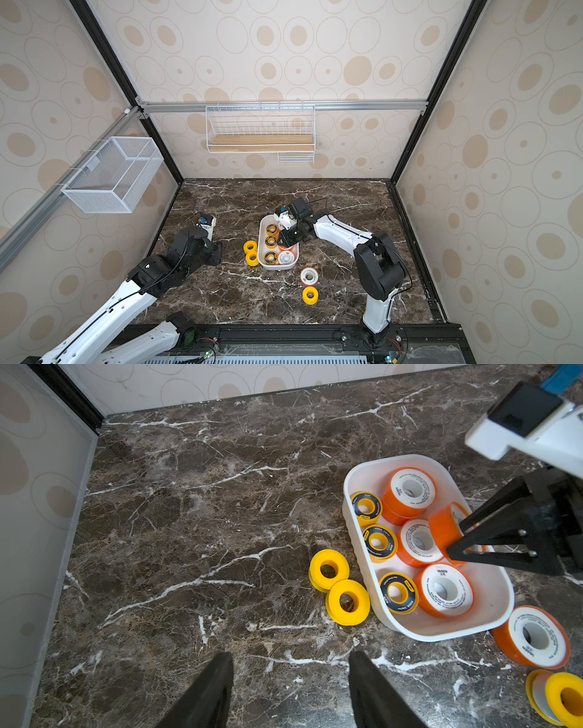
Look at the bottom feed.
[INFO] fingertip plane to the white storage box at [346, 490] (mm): 243
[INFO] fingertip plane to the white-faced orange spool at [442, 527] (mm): 157
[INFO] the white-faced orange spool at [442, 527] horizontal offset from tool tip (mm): right 177
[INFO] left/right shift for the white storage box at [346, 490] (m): right 0.085
